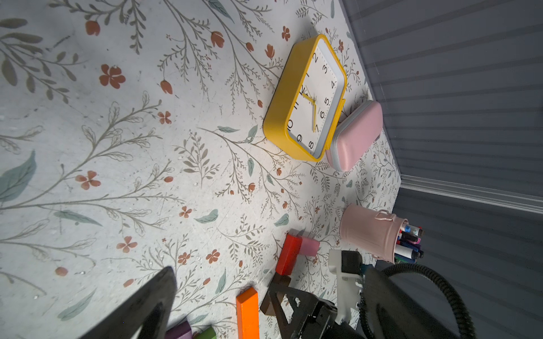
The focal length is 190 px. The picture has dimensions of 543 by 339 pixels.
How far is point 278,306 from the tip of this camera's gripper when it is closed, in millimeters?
212

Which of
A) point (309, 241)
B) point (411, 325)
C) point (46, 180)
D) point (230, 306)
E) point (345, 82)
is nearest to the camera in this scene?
point (411, 325)

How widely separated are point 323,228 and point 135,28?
0.398 meters

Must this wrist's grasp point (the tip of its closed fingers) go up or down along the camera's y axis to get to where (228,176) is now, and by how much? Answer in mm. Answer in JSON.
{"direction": "up", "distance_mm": 43}

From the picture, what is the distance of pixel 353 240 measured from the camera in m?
0.431

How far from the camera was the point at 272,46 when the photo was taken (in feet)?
0.817

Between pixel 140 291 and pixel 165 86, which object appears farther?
pixel 165 86

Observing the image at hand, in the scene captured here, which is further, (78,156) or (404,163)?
(404,163)

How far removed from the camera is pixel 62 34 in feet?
0.429

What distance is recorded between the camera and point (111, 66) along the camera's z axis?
149mm

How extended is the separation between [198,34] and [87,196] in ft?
0.550

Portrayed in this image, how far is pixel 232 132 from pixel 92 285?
183 mm

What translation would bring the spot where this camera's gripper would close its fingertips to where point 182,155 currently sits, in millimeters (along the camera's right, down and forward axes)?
(-91, -64, 99)

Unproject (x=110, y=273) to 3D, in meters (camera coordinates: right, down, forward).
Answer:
(-0.142, 0.086, 0.168)

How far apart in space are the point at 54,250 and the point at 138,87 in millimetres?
134

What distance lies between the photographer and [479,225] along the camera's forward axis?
599 millimetres

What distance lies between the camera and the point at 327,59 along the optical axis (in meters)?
0.279

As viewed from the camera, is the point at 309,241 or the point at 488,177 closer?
the point at 309,241

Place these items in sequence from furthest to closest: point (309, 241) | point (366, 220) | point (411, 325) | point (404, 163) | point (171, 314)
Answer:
point (404, 163)
point (366, 220)
point (309, 241)
point (171, 314)
point (411, 325)

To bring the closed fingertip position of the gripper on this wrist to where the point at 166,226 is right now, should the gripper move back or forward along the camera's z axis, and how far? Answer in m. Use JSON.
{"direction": "forward", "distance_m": 0.098}

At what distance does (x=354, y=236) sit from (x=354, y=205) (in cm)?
7.0

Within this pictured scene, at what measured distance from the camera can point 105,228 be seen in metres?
0.161

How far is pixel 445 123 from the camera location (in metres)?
0.484

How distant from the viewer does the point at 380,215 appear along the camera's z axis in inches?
15.93

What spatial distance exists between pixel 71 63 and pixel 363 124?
389mm

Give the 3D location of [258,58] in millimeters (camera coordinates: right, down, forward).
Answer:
(-16, -130, 238)

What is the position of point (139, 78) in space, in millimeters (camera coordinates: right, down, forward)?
(-112, -73, 162)
